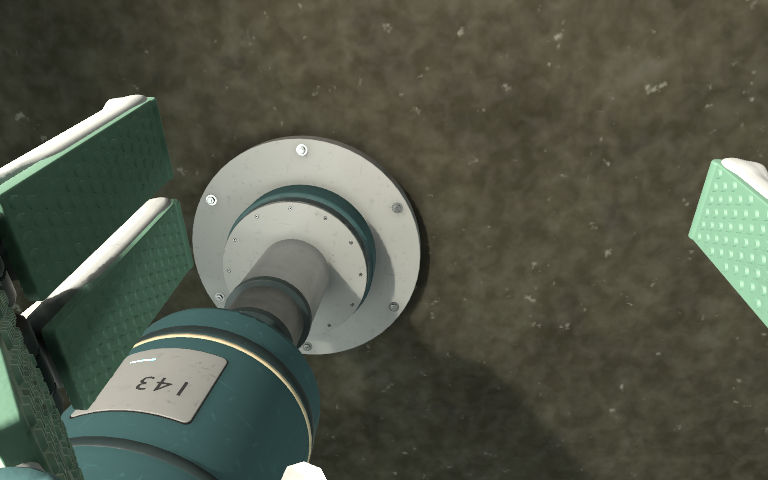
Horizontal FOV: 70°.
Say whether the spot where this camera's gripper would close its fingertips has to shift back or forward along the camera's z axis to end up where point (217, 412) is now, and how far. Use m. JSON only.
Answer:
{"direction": "forward", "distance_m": 0.395}

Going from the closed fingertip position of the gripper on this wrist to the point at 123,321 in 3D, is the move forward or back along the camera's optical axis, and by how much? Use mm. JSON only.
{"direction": "back", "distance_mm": 22}

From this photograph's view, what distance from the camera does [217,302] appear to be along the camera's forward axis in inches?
55.14

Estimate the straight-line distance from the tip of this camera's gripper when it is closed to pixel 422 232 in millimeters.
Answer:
1173

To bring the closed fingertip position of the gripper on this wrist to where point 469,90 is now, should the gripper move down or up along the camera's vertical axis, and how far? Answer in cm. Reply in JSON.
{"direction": "up", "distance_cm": 31.8}

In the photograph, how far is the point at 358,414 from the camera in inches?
60.58

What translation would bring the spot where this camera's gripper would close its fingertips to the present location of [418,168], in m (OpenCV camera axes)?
(0.067, -0.153, 1.118)

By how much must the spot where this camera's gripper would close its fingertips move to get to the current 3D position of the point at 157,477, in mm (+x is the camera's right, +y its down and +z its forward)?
(-209, 219, 299)

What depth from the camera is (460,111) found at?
1.242m

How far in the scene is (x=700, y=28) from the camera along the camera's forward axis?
3.771 ft

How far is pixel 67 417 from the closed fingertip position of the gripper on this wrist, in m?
0.539

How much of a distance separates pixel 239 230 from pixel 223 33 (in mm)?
440

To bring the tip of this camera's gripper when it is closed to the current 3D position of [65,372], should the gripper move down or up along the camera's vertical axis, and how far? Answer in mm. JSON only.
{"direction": "down", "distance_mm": 46}

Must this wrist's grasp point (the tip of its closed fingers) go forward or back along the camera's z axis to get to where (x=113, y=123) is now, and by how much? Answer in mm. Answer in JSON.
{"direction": "back", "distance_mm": 30}

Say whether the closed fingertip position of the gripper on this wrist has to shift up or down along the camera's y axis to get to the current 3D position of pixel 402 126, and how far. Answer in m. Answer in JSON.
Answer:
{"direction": "up", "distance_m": 0.245}

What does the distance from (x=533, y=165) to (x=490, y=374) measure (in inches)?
22.32

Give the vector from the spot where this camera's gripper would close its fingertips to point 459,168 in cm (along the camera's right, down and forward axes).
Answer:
(16.2, -15.2, 111.1)

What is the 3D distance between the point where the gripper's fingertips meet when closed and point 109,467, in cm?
43.7

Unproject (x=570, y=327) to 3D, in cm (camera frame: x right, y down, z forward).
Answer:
(47.4, 22.2, 140.1)

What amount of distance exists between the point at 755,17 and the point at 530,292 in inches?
29.61
